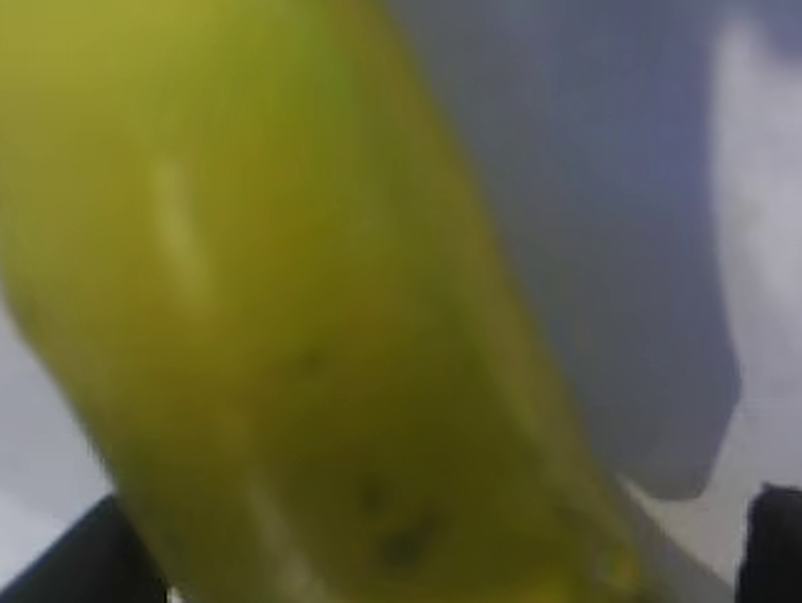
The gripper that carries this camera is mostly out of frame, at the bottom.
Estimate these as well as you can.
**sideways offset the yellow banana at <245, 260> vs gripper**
For the yellow banana at <245, 260>: 0.013 m left.

